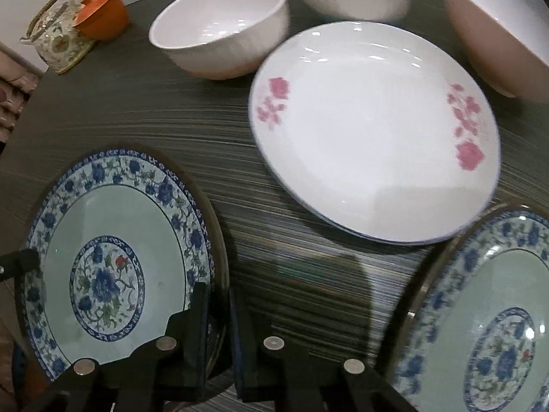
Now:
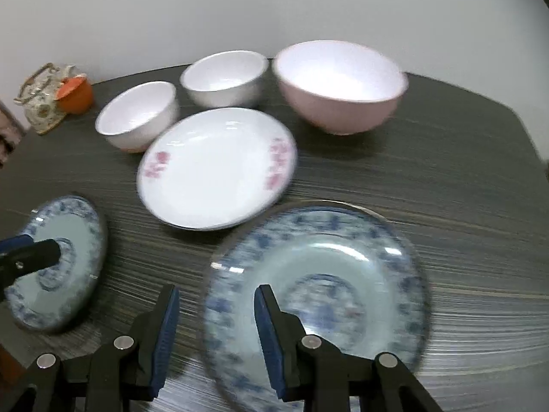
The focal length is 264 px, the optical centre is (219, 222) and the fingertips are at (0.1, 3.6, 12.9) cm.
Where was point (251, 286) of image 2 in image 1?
[446, 330]
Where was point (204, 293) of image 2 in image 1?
[400, 353]
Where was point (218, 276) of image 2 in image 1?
[420, 324]
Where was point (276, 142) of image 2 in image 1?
[454, 91]
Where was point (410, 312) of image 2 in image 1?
out of view
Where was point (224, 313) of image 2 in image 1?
[416, 376]
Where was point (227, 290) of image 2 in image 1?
[423, 343]
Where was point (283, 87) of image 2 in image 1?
[459, 10]
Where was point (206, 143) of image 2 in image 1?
[352, 72]
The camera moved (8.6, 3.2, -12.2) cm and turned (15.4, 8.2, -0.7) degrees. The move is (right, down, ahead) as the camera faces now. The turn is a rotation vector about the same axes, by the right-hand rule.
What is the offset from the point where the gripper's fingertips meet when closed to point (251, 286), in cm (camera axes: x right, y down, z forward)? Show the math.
Same point in image 1: (446, 330)
Lens distortion: too large to triangulate
Estimated depth ≈ 21.2 cm
Right of the camera ≈ 2.6 cm
Down from the camera ≈ 5.3 cm
From the fingertips = (right, down, depth) − fingertips = (2.6, 5.3, 21.2) − (0.1, 3.6, 12.9) = (2.5, 1.7, 8.3) cm
Between the fingers? no
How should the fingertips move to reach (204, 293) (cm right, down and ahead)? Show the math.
Same point in image 1: (400, 353)
Lens distortion: too large to triangulate
Estimated depth ≈ 20.6 cm
Right of the camera ≈ -1.2 cm
Down from the camera ≈ 5.8 cm
From the fingertips = (right, down, depth) − fingertips = (-1.2, 5.8, 20.6) − (0.1, 3.6, 12.9) = (-1.3, 2.2, 7.7) cm
Between the fingers? no
